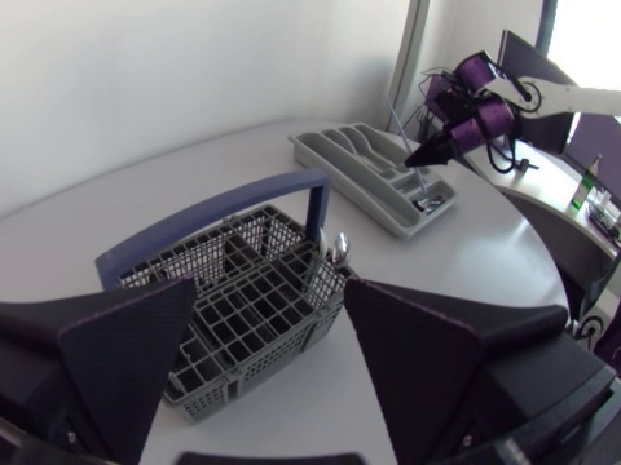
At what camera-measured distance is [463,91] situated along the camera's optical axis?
0.37 meters

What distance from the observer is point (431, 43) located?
145.2 cm

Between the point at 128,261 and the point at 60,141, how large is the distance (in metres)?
0.50

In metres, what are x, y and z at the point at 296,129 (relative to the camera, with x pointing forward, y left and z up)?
(0.827, 0.036, 0.302)

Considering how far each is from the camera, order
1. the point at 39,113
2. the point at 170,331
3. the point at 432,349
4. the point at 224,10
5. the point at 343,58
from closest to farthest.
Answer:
the point at 432,349 → the point at 170,331 → the point at 39,113 → the point at 224,10 → the point at 343,58

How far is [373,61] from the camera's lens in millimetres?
1063

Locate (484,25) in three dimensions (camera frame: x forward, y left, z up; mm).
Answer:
(1419, -1316, 1407)

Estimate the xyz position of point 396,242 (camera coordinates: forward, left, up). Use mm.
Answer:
(541, -164, -20)

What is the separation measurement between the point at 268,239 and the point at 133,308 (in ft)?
0.86

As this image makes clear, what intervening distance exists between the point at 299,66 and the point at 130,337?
0.91 m

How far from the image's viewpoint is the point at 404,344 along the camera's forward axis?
72mm

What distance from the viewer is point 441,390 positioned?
0.06 m

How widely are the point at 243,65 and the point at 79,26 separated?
1.416ft

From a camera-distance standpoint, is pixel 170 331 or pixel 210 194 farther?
pixel 210 194

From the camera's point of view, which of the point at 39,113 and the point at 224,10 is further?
the point at 224,10

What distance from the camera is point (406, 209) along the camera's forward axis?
0.58 metres

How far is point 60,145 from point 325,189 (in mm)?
547

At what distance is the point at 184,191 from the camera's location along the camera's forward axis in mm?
528

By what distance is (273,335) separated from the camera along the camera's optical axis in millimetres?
240

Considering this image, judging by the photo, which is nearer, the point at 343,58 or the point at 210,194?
the point at 210,194

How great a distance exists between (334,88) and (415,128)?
27.89 inches

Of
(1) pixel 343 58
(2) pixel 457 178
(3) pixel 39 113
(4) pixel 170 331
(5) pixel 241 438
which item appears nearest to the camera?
(4) pixel 170 331

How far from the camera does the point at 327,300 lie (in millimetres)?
272
